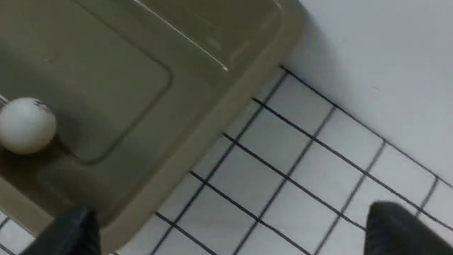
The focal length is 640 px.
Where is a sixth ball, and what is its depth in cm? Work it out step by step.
Position in the image: (25, 124)
Edge pixels: (3, 147), (46, 104)
Apparent span = sqrt((46 - 3)^2 + (147 - 104)^2) = 61 px
Physical span: about 4.1 cm
Distance = focal length * physical span / apparent span = 640 * 4.1 / 61 = 43.0 cm
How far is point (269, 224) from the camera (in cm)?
46.9
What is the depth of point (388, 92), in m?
0.469
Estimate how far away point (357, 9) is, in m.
0.420
